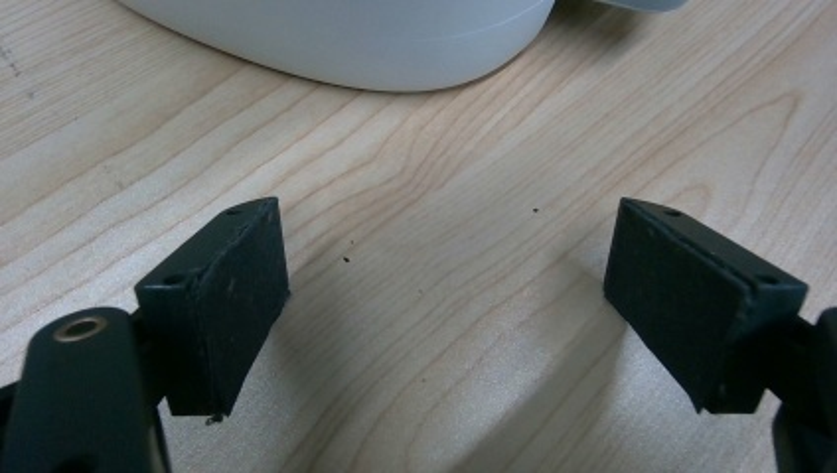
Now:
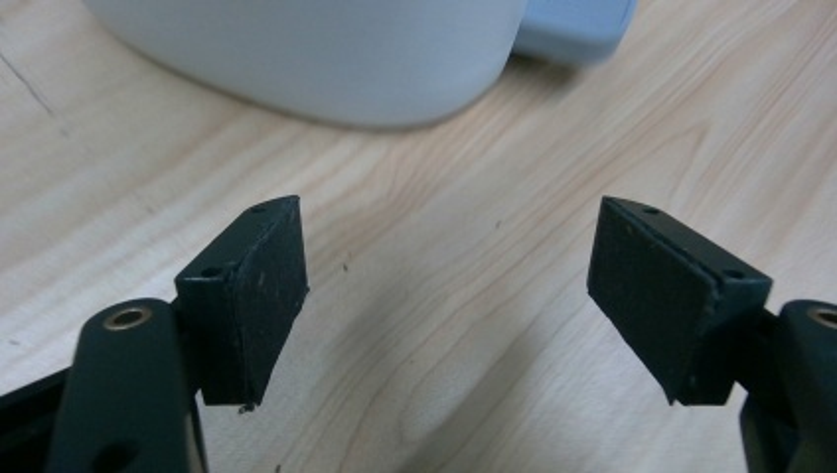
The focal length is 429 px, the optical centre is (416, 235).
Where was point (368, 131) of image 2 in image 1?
[380, 95]
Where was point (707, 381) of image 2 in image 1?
on the gripper
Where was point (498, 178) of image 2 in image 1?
[537, 153]
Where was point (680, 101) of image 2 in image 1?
[766, 62]
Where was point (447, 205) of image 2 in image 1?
[473, 185]
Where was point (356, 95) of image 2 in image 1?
[364, 48]
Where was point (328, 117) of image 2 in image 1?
[333, 77]
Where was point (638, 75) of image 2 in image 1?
[712, 32]
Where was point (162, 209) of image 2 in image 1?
[135, 184]
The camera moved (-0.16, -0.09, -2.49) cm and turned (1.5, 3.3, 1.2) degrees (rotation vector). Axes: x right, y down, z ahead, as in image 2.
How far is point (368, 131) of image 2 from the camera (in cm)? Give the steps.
In image 1: (380, 95)
Lens distortion: small
Without the rotation = (380, 95) rotated by (-1.5, -3.3, -1.2) degrees = (353, 107)
Shift in y = 107 - 131 = -24 px
Pixels from centre = 107 - 235 = -128 px
Depth = (focal length * move down - pixels from centre * move ahead) / shift = (429 * (-0.09) - (-128) * (-2.49)) / (-24) = (-38.61 - 318.72) / (-24) = -357.33 / (-24) = 14.9 cm
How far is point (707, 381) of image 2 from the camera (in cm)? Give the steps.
In image 1: it moves with the camera, so can't triangulate
Depth by eye: about 7.4 cm
